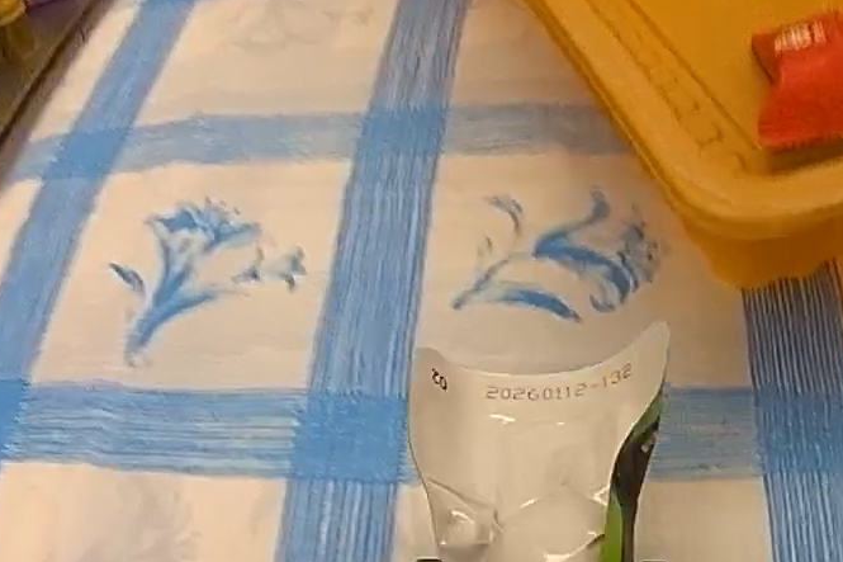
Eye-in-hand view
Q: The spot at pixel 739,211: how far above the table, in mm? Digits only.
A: 66
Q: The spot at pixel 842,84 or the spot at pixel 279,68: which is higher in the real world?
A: spot at pixel 842,84
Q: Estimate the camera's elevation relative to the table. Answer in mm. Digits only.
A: 203
